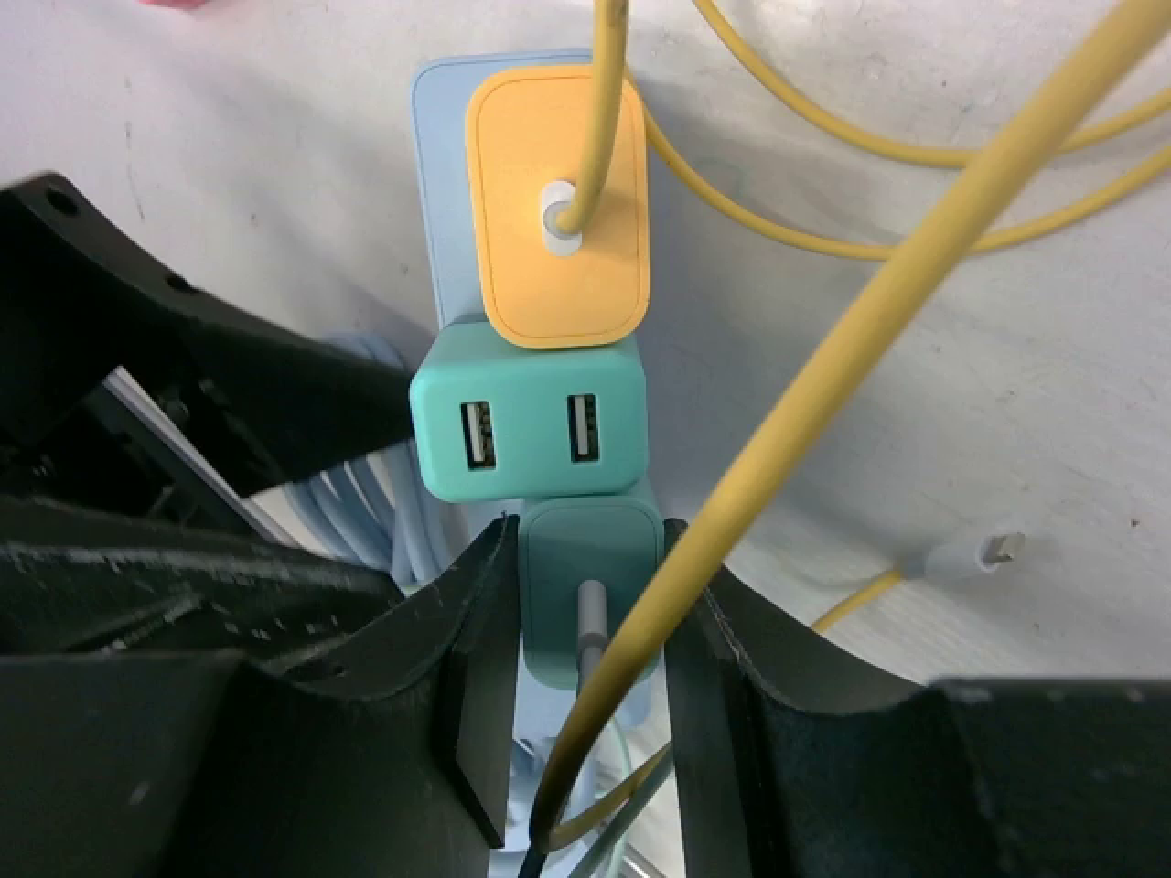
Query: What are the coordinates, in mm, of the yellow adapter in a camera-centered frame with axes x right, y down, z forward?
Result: [-7, -26, 117]
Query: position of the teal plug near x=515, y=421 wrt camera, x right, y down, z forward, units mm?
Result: [-15, -5, 123]
